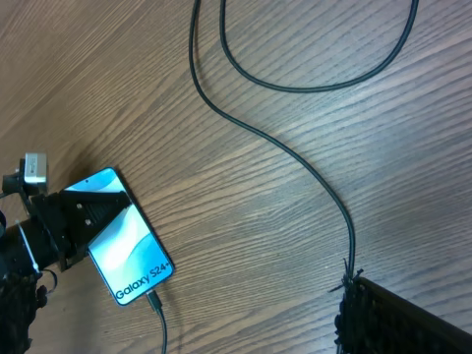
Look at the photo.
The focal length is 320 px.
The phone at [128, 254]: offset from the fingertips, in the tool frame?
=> 7.9 centimetres left, 17.7 centimetres down and 24.1 centimetres forward
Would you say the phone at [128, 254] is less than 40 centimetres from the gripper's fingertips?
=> Yes
